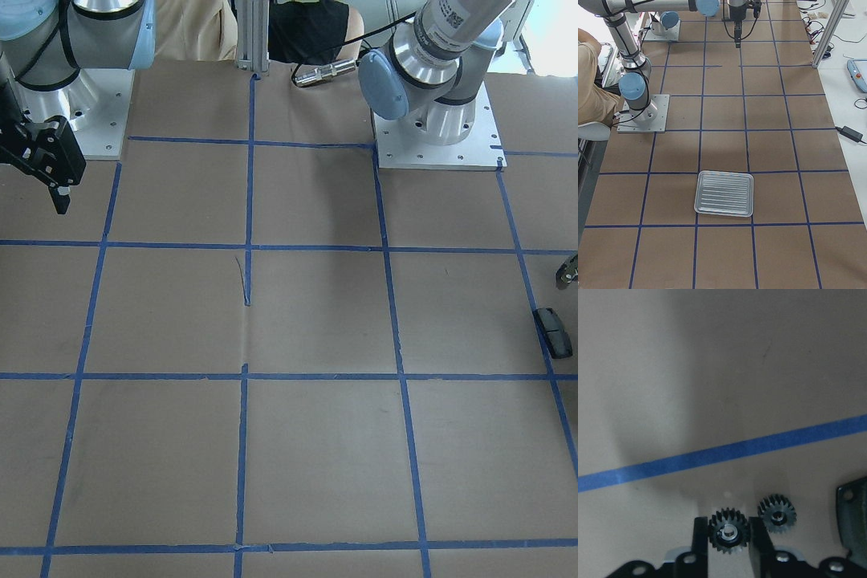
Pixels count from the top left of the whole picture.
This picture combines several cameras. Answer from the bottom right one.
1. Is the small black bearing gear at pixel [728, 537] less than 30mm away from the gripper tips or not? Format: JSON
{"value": true}
